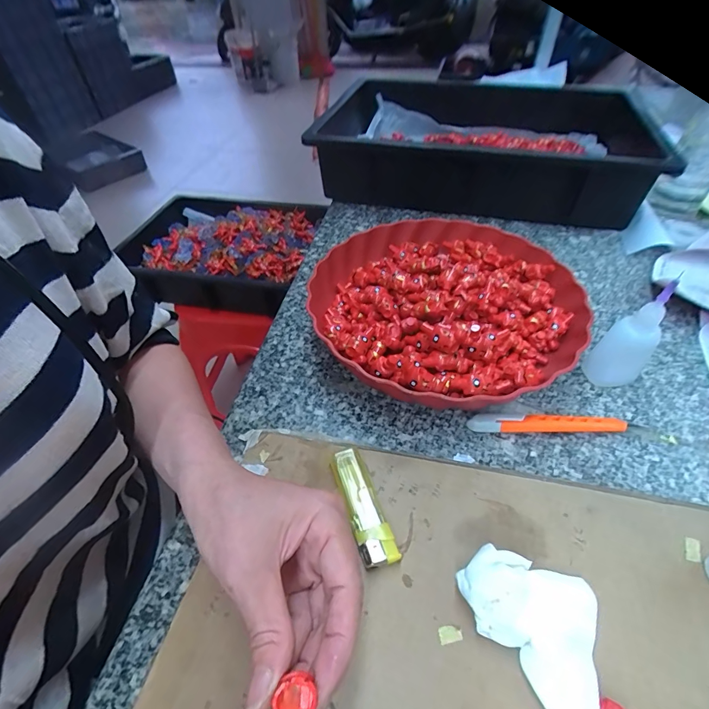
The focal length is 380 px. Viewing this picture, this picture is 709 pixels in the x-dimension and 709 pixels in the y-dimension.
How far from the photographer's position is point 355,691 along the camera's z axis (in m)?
0.201

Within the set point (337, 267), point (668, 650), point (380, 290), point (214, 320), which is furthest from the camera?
point (214, 320)

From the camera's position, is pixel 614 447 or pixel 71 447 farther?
pixel 614 447

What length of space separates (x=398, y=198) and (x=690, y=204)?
1.214 ft

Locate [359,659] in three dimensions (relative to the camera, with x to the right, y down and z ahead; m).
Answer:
(0.003, 0.165, 0.209)

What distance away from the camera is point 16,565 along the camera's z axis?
185 millimetres

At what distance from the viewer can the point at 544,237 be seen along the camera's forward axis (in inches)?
19.63

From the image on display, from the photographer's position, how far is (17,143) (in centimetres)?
19.6

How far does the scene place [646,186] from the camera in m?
0.473

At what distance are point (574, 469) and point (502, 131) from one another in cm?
65.3

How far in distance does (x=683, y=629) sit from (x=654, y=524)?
0.057 meters

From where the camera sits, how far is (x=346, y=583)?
17.5 centimetres

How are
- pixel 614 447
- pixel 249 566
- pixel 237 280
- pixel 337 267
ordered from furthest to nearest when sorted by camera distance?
pixel 237 280 > pixel 337 267 > pixel 614 447 > pixel 249 566

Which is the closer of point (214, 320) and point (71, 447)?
point (71, 447)

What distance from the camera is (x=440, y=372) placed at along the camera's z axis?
29.1 centimetres

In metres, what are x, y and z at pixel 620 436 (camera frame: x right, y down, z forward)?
(0.209, 0.064, 0.302)

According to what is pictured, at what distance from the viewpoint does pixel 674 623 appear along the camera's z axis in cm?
21.7

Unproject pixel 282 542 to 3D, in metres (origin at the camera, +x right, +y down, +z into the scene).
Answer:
(-0.036, 0.092, 0.189)

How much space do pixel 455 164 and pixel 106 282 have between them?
402mm

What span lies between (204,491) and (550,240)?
0.493m

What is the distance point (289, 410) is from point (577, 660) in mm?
242

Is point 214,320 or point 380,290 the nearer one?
point 380,290

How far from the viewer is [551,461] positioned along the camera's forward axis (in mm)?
292
